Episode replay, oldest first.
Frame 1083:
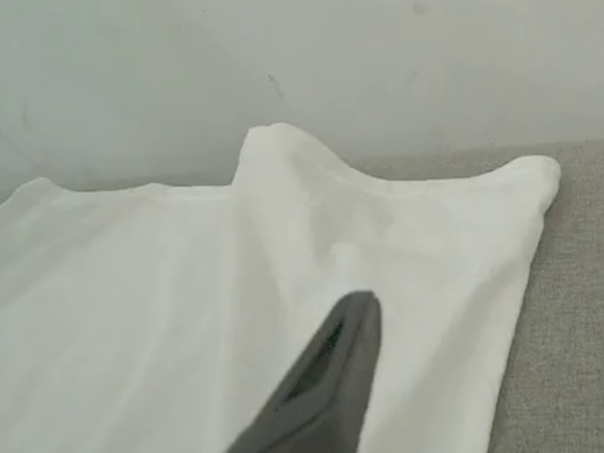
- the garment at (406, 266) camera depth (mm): 298
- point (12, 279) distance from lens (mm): 396
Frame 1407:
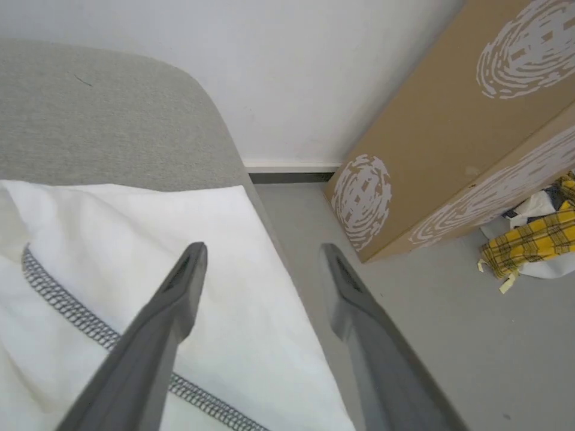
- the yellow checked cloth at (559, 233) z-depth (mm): 903
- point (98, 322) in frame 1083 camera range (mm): 339
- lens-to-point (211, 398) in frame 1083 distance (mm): 272
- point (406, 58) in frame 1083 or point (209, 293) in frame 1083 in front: point (209, 293) in frame 1083
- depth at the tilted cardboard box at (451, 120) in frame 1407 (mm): 587
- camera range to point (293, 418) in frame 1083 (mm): 86
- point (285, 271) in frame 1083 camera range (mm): 313
